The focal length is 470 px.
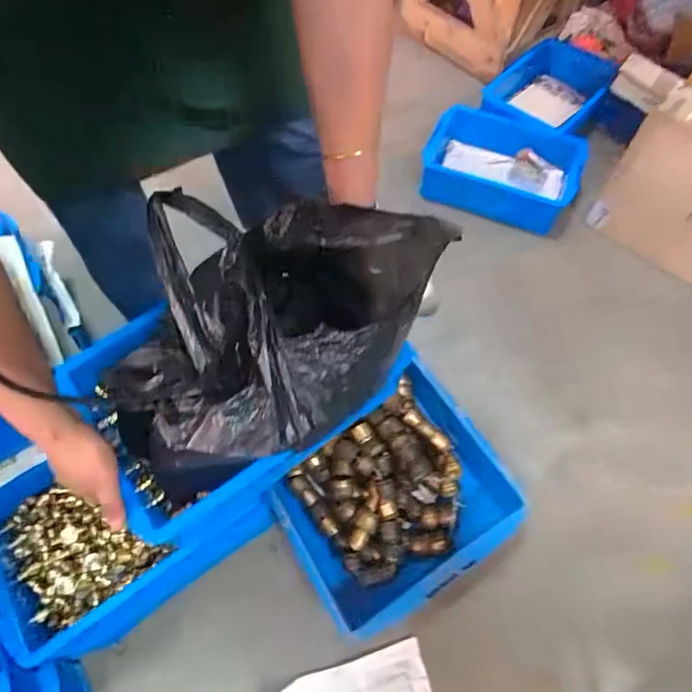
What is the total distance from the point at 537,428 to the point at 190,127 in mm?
1001

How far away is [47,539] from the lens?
686 mm

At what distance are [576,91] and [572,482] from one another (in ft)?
3.500

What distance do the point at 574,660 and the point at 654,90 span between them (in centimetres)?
120.7

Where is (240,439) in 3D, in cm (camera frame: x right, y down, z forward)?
(-9.3, 8.3, 41.7)

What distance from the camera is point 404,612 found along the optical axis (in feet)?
2.333

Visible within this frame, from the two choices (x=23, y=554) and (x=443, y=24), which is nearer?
(x=23, y=554)

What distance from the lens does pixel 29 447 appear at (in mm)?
664

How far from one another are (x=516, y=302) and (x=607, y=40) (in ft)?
2.416

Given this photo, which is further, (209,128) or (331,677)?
(331,677)

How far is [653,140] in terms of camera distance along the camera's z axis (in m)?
0.988

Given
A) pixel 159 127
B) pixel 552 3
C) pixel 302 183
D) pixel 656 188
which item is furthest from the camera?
pixel 552 3

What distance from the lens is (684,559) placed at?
97.7 cm

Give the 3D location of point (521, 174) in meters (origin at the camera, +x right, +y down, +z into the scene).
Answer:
(0.460, -0.451, 1.248)

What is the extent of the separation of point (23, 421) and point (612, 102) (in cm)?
159.4

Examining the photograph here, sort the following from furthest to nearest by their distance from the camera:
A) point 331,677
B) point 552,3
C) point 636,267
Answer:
point 552,3, point 636,267, point 331,677

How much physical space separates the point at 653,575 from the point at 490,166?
1.042 metres

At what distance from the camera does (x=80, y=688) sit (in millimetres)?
710

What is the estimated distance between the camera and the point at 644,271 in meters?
1.115

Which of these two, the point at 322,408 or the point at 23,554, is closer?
the point at 322,408

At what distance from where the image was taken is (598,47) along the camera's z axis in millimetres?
1300

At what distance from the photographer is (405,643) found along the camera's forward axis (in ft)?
2.461

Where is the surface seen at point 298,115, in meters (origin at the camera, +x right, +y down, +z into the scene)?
(-0.062, -0.299, 0.614)
